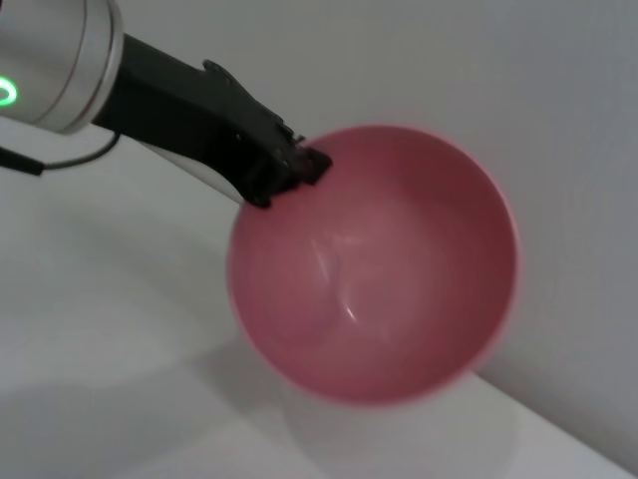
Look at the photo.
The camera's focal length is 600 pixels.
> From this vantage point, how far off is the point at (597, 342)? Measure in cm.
41.3
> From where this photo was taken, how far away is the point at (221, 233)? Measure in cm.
55.5
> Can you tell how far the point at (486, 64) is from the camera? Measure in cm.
39.1
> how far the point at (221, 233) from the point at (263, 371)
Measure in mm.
170
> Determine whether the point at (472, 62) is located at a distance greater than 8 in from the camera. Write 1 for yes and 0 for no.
1
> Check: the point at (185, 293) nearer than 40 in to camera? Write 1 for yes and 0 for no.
1
